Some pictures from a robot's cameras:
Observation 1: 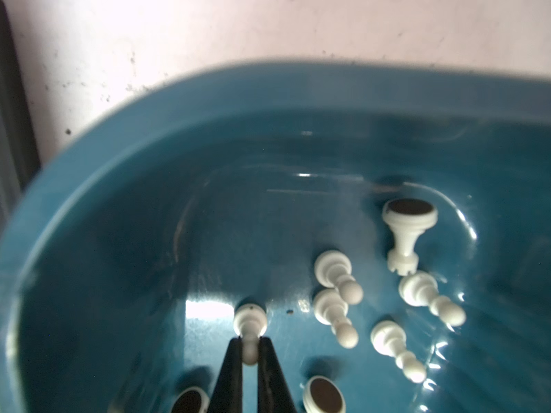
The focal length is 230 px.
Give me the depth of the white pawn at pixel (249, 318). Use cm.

~10.2 cm.

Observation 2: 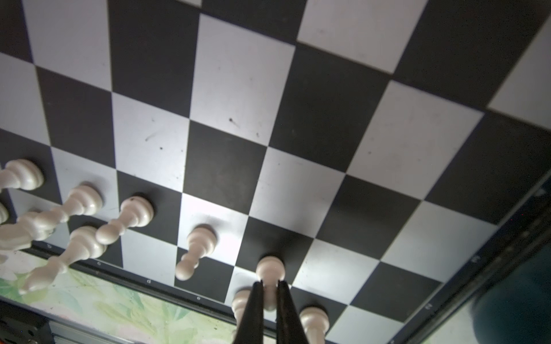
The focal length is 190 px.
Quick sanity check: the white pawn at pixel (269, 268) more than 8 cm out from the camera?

Yep.

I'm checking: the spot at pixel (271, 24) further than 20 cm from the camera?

Nope.

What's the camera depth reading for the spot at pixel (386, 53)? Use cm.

~6.6 cm.

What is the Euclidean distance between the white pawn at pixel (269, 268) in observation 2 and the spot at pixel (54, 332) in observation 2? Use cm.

~31.1 cm.

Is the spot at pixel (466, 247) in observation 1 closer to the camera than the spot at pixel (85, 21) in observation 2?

Nope.

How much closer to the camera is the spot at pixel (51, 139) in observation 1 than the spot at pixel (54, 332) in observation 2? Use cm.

14.4 cm.

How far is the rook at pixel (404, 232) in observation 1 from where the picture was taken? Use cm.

~9.8 cm.

